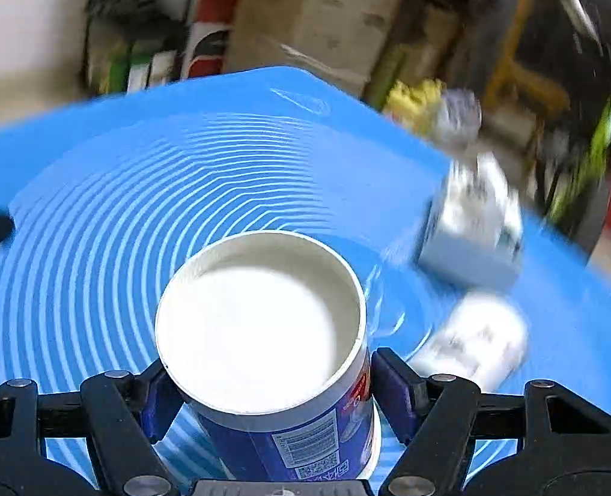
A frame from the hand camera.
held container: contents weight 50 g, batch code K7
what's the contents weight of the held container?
50 g
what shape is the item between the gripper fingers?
cylindrical
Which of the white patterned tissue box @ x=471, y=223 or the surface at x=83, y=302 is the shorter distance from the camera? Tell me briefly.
The surface at x=83, y=302 is closer to the camera.
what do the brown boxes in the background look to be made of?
cardboard
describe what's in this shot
A black gripper holds a round blue container with a white top over a blue surface with curved white lines, with a tissue box and other clutter blurred behind it.
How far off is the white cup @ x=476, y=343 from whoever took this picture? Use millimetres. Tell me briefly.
Approximately 273 millimetres.
